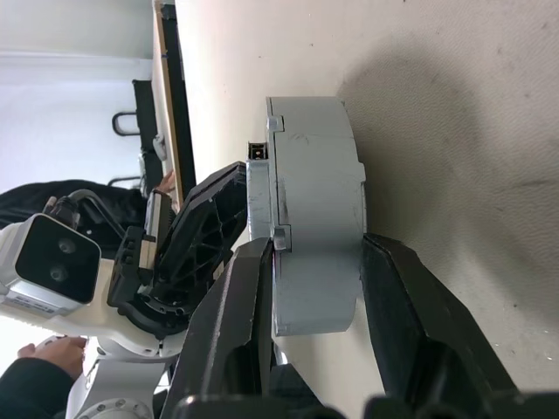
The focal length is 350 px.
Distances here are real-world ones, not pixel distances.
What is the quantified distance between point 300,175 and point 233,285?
3.8 cm

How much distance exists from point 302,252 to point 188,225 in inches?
3.24

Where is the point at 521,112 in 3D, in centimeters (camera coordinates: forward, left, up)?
(7.8, -5.6, 2.2)

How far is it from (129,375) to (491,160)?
0.255 metres

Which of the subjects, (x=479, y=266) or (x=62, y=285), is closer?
(x=479, y=266)

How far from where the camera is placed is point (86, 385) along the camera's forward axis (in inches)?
9.58

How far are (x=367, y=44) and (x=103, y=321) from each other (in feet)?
0.598

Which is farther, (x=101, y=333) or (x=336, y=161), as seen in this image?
(x=101, y=333)

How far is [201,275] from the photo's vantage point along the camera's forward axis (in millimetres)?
177

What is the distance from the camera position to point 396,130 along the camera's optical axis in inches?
4.61

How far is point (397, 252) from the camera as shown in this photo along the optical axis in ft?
0.263

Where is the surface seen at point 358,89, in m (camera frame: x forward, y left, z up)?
(0.133, -0.032, 0.046)

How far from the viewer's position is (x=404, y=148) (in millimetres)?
114

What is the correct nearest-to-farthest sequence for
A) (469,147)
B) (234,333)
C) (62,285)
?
(234,333) < (469,147) < (62,285)

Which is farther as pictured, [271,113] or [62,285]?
[62,285]

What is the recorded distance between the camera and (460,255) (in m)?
0.101

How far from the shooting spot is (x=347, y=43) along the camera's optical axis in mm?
136

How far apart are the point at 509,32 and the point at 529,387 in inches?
3.45

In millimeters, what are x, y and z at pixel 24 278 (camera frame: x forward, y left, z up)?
(151, 111, -31)

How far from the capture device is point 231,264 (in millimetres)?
81

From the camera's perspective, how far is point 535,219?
0.079 metres

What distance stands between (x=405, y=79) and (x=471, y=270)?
62 millimetres

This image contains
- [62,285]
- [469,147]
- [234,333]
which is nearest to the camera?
[234,333]
